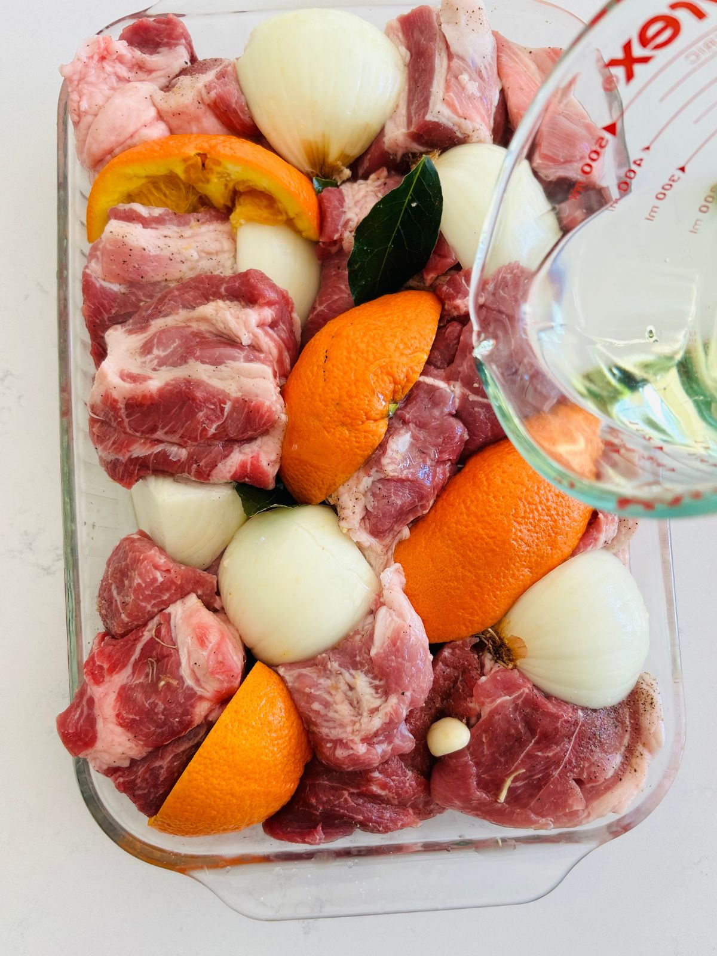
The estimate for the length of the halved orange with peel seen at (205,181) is 0.079 m.
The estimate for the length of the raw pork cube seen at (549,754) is 0.086 m.
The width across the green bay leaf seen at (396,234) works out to 0.027 m.
